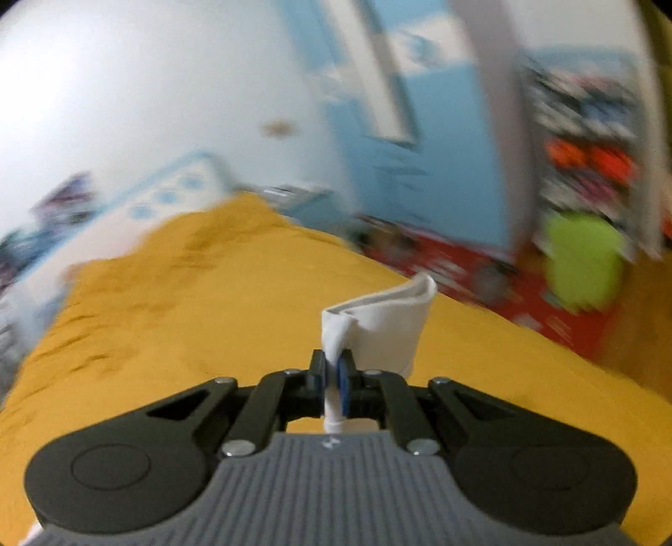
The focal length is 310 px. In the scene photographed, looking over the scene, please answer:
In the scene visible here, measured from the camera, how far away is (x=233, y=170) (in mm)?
1744

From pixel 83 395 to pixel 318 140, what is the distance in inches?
73.91

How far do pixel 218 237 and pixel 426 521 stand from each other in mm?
1336

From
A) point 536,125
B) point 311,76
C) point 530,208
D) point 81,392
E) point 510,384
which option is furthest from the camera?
point 311,76

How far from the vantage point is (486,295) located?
124.4 centimetres

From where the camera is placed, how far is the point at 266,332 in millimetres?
579

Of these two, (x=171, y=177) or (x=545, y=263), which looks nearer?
(x=545, y=263)

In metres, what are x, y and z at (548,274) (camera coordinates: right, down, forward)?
(1.002, -0.046, 1.204)

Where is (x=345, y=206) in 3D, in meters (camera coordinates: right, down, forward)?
(0.093, -0.530, 2.095)

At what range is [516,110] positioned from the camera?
3.159ft

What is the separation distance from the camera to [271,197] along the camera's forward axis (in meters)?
1.558

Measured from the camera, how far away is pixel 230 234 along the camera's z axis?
1.272 metres

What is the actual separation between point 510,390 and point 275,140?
1.880m

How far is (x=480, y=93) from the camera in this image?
0.884 m

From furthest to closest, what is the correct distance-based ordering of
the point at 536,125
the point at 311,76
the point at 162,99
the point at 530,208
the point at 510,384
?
1. the point at 311,76
2. the point at 162,99
3. the point at 530,208
4. the point at 536,125
5. the point at 510,384

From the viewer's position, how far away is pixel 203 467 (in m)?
0.049

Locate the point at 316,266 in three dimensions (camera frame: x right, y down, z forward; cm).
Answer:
(-3.7, -4.3, 76.1)

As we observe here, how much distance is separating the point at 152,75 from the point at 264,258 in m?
1.492

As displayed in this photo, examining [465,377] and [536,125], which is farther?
[536,125]

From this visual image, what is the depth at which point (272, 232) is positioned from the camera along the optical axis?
3.664 feet

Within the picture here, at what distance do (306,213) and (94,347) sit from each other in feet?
3.766

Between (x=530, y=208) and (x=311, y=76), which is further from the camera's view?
(x=311, y=76)

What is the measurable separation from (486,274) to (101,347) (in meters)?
1.604
